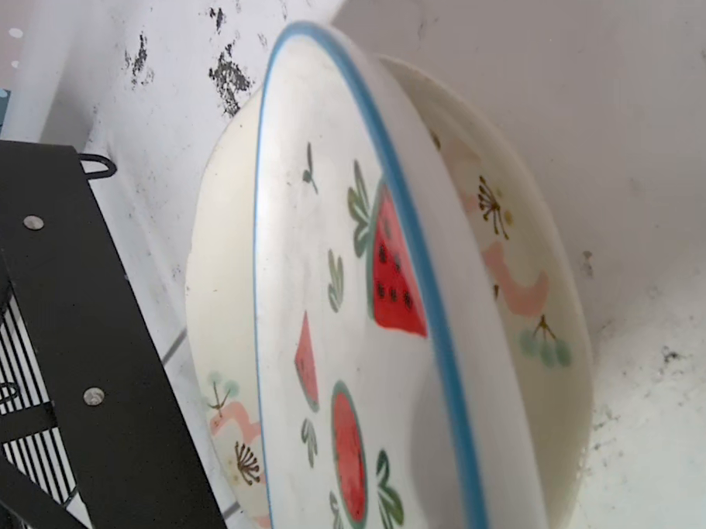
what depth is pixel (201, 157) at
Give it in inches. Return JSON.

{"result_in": 11.5}

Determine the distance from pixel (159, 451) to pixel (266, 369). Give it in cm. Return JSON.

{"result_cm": 10.1}

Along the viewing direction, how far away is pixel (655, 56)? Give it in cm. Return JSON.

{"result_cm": 13.0}

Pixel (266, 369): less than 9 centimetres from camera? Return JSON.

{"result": false}

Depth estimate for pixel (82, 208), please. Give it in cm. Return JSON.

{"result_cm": 32.3}

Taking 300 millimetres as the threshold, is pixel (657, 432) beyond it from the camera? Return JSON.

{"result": false}

